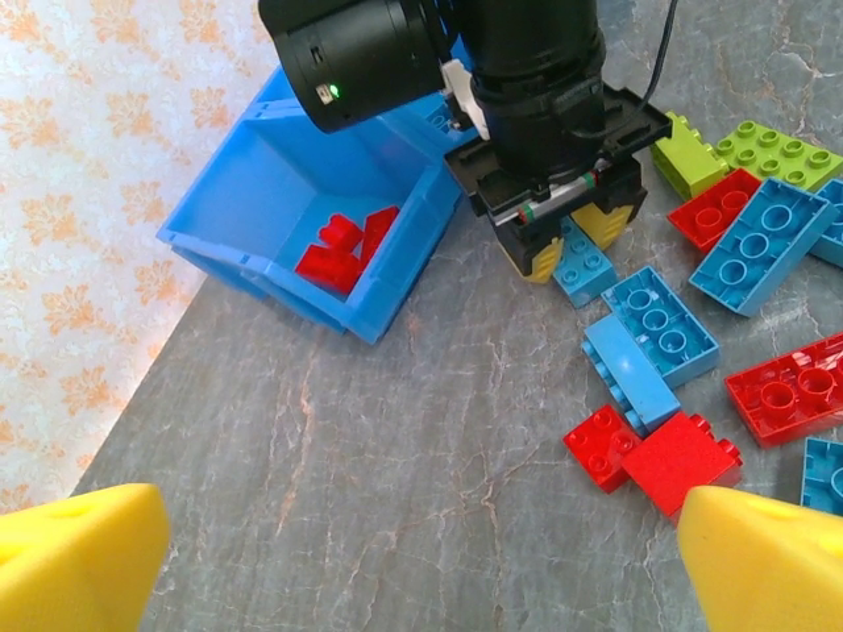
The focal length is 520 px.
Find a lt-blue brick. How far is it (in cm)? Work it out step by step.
Pixel: (751, 262)
Edge pixels: (734, 223), (793, 269)
Apparent span = √((793 − 734)² + (269 − 223)²) = 75 px
True span ≈ 3.6 cm
Depth = focal length × true span ÷ apparent span = 520 × 3.6 ÷ 75 = 25.0 cm
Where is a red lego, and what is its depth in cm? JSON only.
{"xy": [788, 398], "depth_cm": 23.3}
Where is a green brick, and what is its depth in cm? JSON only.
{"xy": [756, 148], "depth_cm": 31.0}
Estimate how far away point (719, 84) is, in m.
0.359
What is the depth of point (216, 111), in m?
0.640
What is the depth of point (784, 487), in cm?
23.2
